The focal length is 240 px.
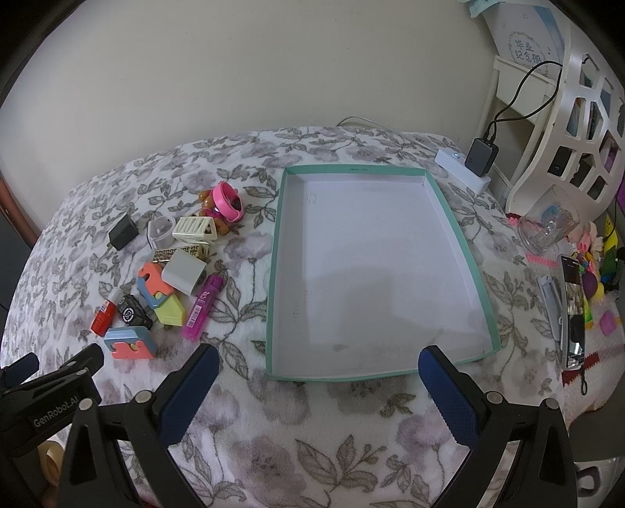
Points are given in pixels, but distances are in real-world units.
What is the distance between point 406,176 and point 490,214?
0.544 ft

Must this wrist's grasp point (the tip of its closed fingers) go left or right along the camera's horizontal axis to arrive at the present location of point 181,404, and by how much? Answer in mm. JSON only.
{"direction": "left", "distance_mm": 51}

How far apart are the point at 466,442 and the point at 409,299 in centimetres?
19.7

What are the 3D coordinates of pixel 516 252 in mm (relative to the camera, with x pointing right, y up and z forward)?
(316, 36, 283)

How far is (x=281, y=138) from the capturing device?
44.5 cm

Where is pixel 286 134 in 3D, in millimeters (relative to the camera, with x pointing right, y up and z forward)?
(-67, 304, 454)

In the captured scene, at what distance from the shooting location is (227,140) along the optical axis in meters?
0.46

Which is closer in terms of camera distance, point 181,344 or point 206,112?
point 181,344

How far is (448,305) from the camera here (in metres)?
0.24

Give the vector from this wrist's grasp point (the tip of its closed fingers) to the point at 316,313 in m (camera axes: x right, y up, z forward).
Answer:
(-0.001, -0.002, 0.113)

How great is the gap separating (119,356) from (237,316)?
16.1 cm

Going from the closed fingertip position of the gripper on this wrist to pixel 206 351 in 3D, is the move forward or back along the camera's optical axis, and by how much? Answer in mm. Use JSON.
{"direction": "back", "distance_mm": 36}

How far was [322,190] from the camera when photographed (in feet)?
1.13

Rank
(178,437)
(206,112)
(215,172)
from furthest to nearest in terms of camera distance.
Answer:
(206,112) > (215,172) > (178,437)

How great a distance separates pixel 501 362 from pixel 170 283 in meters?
0.39

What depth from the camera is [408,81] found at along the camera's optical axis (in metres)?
0.39

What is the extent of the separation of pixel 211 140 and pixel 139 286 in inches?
15.78

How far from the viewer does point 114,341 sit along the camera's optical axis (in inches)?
7.49

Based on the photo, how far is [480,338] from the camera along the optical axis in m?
0.22

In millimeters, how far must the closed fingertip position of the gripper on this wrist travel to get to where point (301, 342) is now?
103

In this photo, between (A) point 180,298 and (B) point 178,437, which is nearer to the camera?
(B) point 178,437

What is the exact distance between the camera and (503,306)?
0.777 feet

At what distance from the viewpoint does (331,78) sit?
15.71 inches

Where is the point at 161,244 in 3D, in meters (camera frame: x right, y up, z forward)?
(-0.219, 0.044, 0.286)

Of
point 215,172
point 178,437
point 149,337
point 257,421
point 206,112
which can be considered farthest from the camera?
point 206,112

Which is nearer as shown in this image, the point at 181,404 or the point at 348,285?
the point at 181,404

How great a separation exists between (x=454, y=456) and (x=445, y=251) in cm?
24.5
